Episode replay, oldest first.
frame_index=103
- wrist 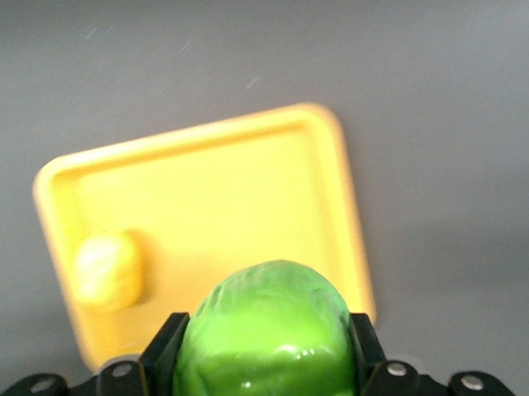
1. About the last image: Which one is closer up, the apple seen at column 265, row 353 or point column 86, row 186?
apple seen at column 265, row 353
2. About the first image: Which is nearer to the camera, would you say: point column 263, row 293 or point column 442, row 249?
point column 263, row 293
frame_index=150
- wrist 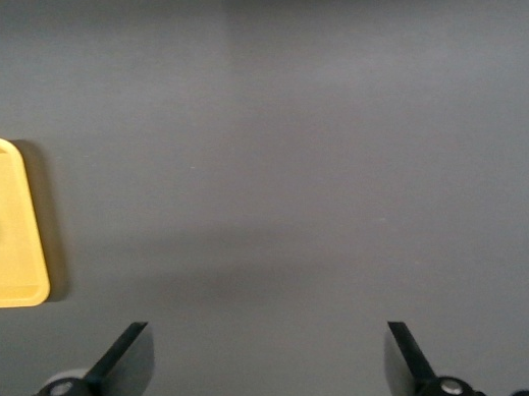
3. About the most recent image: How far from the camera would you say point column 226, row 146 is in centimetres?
58.3
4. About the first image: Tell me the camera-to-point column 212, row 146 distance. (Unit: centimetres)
42.6
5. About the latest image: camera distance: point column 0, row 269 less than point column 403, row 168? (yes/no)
no
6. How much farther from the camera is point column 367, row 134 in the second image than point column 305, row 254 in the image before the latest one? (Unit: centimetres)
11.9
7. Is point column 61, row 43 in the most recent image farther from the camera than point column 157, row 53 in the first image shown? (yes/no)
yes
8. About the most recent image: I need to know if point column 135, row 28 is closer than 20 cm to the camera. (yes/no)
no
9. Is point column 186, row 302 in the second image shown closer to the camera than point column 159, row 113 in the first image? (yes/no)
no
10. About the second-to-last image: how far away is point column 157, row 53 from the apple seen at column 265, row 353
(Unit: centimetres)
38.3
